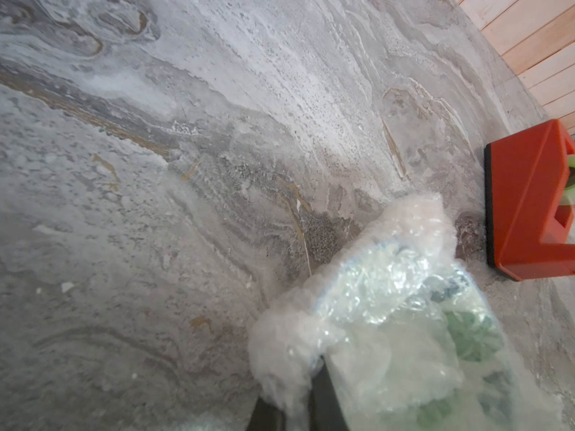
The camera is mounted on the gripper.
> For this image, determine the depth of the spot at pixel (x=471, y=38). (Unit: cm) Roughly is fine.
It's 34 cm away.
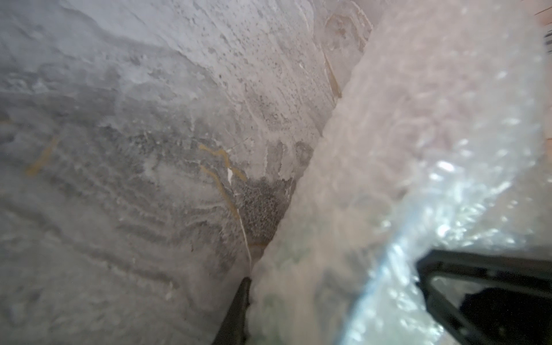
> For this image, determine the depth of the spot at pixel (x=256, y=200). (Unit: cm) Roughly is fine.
It's 11 cm away.
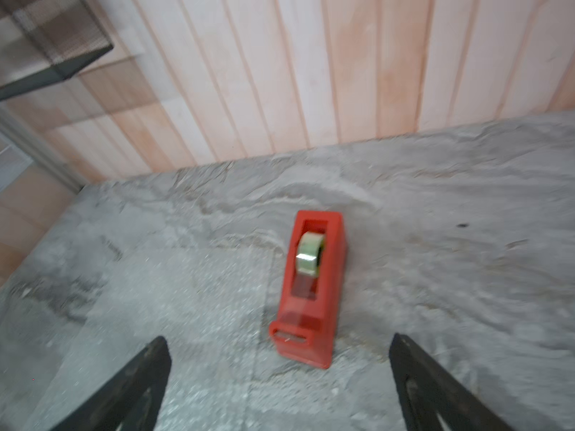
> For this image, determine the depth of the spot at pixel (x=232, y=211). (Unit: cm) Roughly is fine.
It's 46 cm away.
